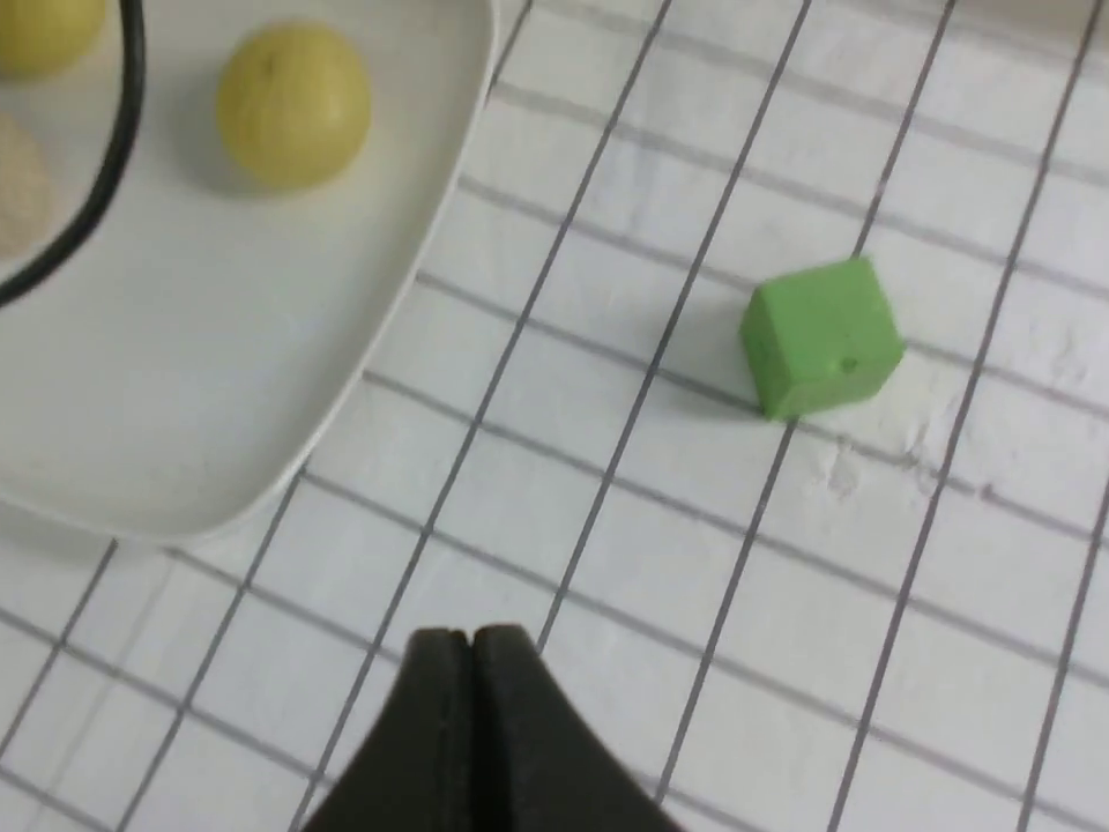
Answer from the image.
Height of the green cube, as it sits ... 1.5 in.
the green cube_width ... 1.8 in.
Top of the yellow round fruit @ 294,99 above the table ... 2.3 in.
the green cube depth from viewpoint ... 12.6 in.
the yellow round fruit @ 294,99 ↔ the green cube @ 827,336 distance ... 7.4 in.
